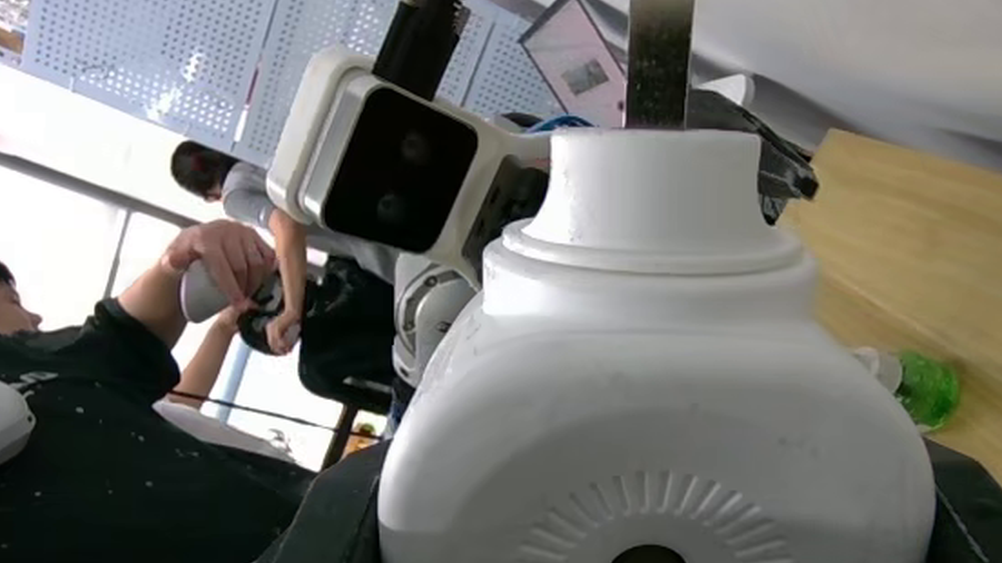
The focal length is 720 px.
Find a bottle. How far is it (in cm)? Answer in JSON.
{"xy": [659, 502], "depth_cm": 6.9}
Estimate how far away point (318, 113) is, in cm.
17.4
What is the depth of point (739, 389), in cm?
6.4
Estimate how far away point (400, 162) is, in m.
0.18
